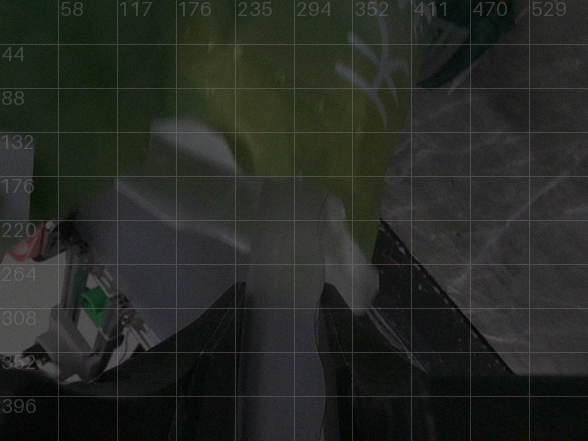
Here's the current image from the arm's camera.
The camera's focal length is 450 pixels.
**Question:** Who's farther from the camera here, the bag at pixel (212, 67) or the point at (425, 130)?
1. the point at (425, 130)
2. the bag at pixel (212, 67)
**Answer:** 1

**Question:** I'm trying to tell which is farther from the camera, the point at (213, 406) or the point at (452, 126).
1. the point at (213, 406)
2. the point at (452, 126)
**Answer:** 2

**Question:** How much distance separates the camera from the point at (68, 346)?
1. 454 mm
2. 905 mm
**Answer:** 2

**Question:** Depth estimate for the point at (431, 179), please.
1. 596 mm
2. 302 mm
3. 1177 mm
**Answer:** 2

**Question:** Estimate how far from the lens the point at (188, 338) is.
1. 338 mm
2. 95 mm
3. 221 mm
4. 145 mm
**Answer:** 2

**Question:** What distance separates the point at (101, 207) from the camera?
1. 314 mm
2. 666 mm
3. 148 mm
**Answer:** 2

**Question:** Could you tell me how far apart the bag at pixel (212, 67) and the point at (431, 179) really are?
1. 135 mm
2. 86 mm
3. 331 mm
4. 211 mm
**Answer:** 4

